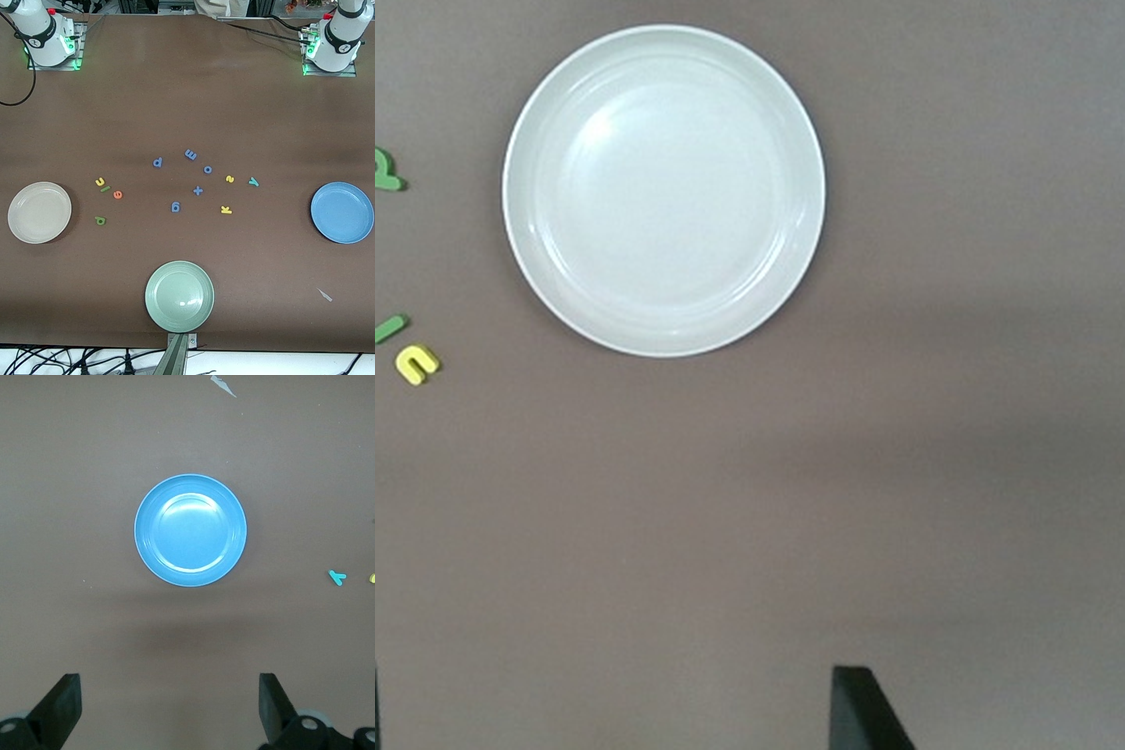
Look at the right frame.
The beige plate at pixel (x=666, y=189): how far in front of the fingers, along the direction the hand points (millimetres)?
345
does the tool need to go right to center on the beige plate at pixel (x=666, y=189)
yes
